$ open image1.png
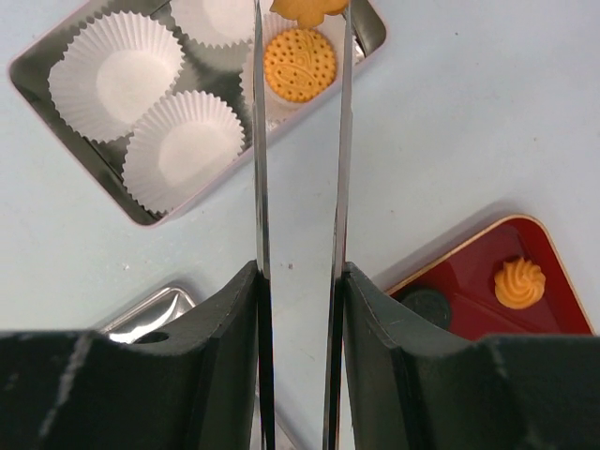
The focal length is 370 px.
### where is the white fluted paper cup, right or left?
left

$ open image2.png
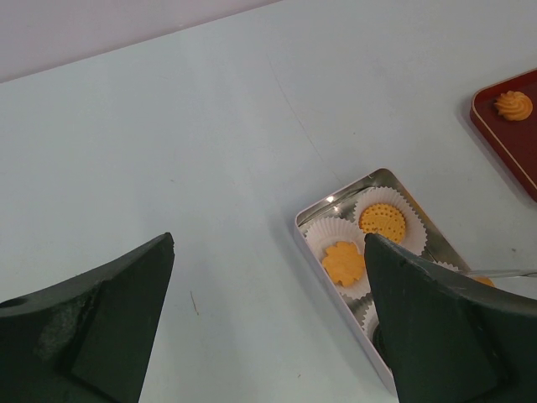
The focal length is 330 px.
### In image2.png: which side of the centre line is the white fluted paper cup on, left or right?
right

